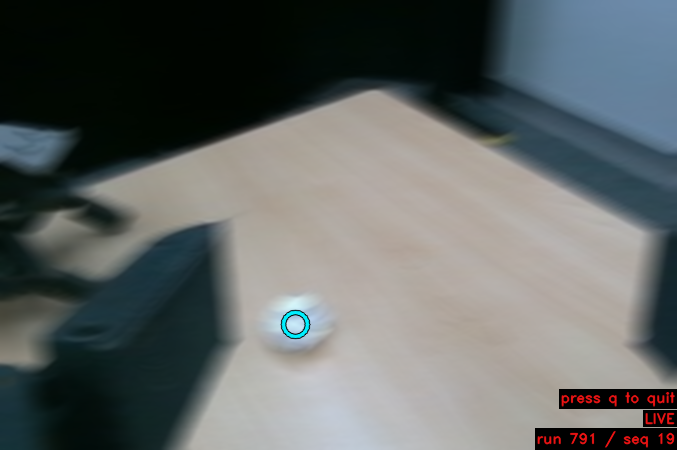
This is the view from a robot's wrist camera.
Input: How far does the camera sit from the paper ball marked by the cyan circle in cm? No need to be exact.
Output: It's 37 cm away.
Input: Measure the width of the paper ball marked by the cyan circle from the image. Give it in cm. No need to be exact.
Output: Around 3 cm across.
